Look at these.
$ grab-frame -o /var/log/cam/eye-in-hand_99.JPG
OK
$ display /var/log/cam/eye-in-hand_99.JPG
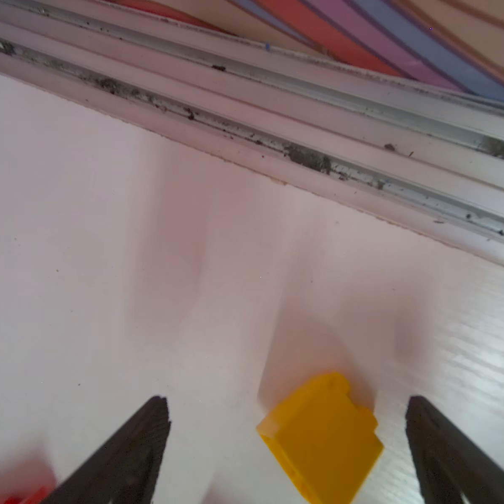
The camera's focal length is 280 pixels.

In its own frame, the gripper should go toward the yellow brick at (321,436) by 0.6 inches to the right and 0.4 inches down.
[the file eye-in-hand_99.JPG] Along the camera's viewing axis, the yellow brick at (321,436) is 3.9 inches out.
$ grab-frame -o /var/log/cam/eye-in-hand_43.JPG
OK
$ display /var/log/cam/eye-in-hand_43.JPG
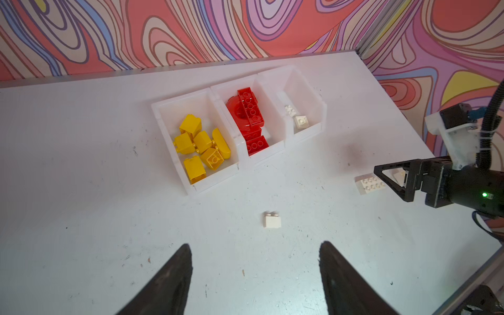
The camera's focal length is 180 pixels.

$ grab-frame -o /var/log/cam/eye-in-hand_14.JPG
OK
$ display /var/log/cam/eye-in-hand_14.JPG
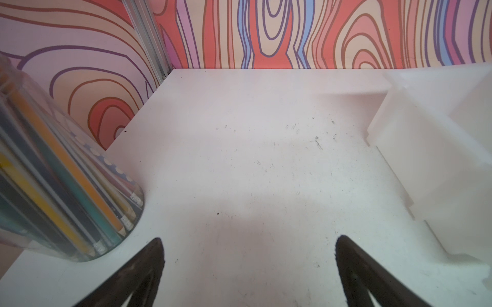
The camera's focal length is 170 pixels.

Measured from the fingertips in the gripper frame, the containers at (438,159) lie 6.2 inches to the right, 0.7 inches up and 2.3 inches forward.
